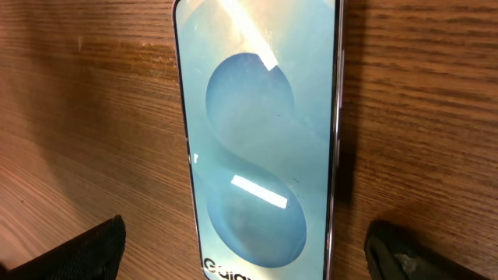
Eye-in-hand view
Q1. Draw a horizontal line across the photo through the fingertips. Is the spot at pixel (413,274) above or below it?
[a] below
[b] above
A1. [a] below

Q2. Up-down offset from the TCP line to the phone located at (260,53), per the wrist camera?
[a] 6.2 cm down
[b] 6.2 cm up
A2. [b] 6.2 cm up

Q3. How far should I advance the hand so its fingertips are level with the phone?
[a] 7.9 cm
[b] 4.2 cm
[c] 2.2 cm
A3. [c] 2.2 cm

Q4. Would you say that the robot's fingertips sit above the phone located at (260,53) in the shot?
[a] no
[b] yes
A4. [a] no

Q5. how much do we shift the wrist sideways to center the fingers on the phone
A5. 0.5 cm right

